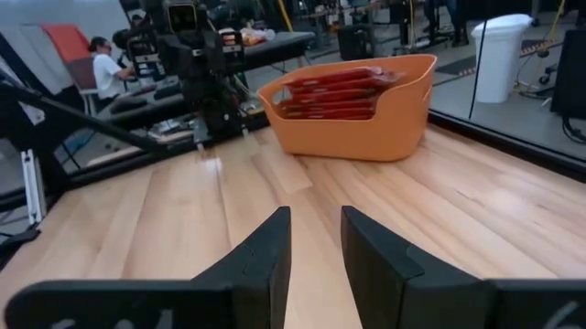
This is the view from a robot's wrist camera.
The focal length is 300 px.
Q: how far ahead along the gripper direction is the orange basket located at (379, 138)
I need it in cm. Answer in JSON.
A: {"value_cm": 31.4}
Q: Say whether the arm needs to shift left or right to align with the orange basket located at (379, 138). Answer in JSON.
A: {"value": "right"}
